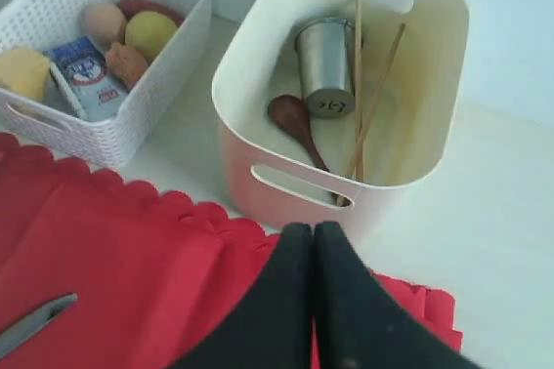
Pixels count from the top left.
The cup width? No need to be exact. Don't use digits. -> Five centimetres
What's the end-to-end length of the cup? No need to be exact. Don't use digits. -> Ten centimetres
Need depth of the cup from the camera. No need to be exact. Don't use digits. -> Forty-eight centimetres
